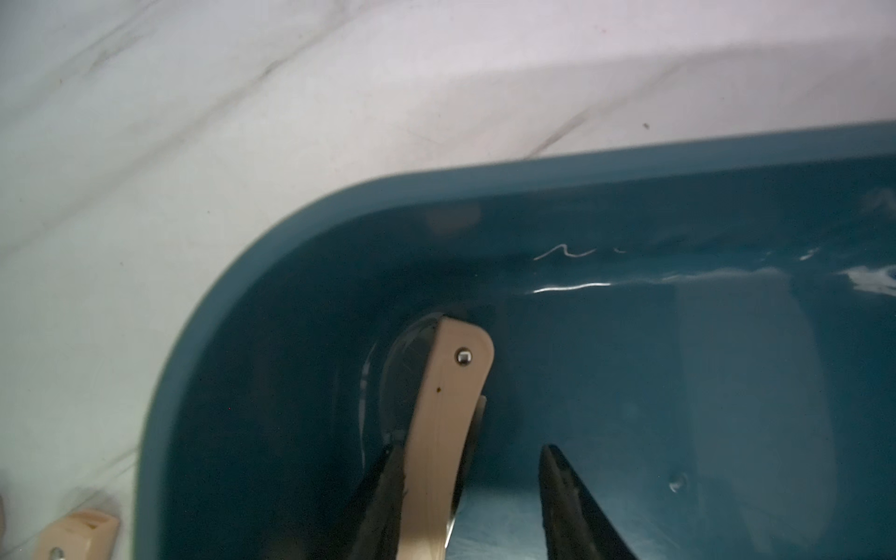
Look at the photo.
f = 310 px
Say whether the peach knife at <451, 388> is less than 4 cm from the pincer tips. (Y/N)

Y

